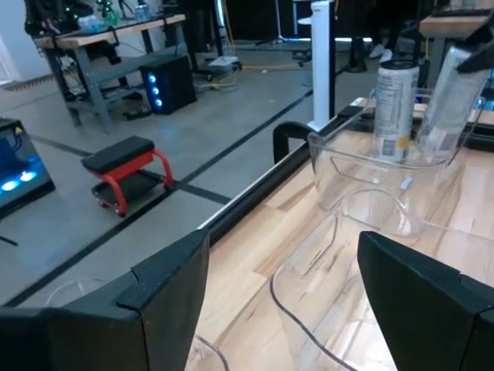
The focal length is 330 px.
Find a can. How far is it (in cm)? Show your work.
Position in the image: (397, 71)
Edges: (376, 107), (412, 112)
Size in the image = √((412 - 376)² + (112 - 107)²) = 36 px
True size ≈ 5.6 cm
Distance = focal length × true size / size in the image = 330 × 5.6 / 36 = 51.3 cm
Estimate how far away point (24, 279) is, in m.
1.672
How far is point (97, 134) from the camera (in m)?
3.286
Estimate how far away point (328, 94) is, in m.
2.525
